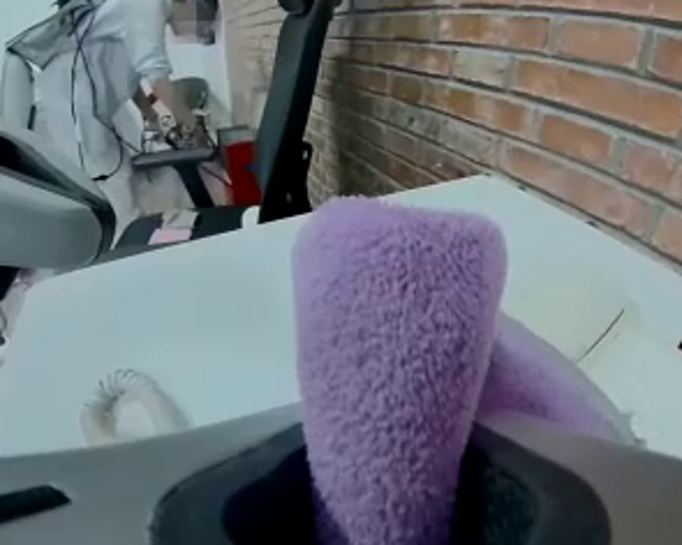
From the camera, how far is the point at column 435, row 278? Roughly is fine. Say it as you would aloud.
six centimetres
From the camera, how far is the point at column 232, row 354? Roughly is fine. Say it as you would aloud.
twenty-four centimetres
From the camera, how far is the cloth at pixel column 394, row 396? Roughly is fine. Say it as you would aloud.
six centimetres
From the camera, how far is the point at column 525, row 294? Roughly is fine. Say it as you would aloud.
twenty-eight centimetres
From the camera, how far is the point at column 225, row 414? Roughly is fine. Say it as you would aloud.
twenty-one centimetres
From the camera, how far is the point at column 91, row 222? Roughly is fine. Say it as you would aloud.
twelve centimetres
